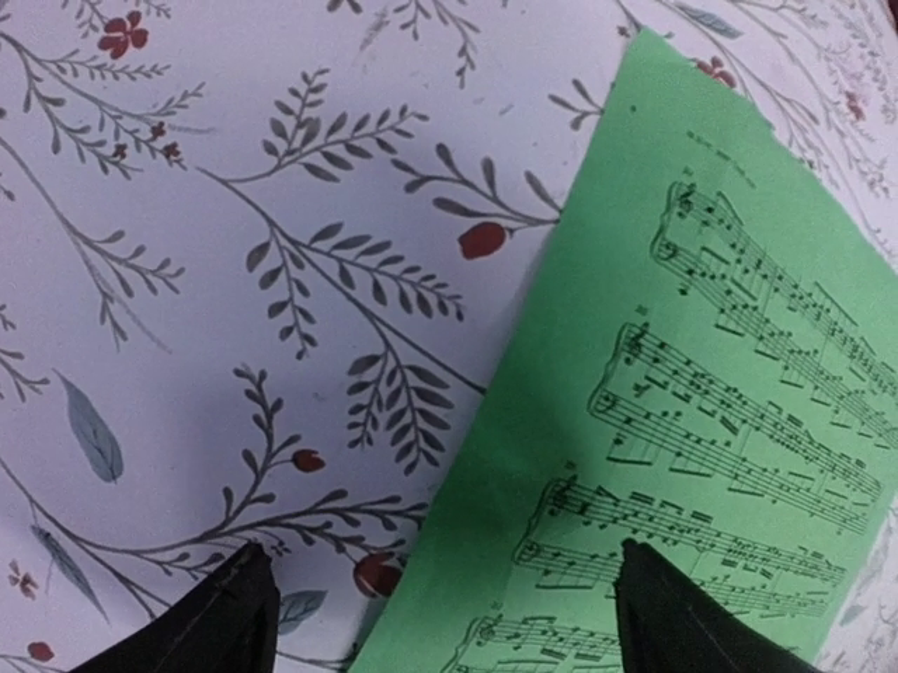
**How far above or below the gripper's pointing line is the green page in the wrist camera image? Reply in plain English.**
A correction of 2.2 cm up.

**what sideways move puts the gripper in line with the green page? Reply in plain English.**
That's 6.6 cm right.

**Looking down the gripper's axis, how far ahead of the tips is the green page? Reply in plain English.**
Still 3.5 cm.

